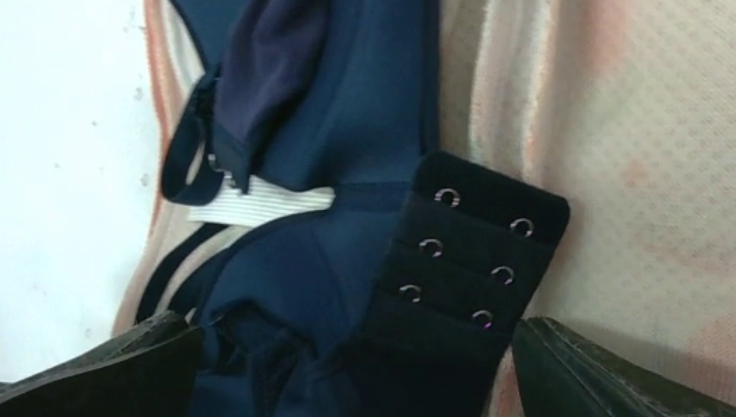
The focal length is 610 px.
> Of the point at (55, 59) and the point at (619, 262), which sits deeper in the scene?
The point at (55, 59)
> Of the point at (637, 301) and the point at (606, 385), which sits deeper in the scene?
The point at (637, 301)
> Of the point at (589, 406) and the point at (389, 37), which sits deeper in the scene?
The point at (389, 37)
> How far does the camera sit from the point at (600, 129)?
14.7 centimeters
> From the point at (619, 262), how far is the point at (589, 406)?
5.2 centimeters
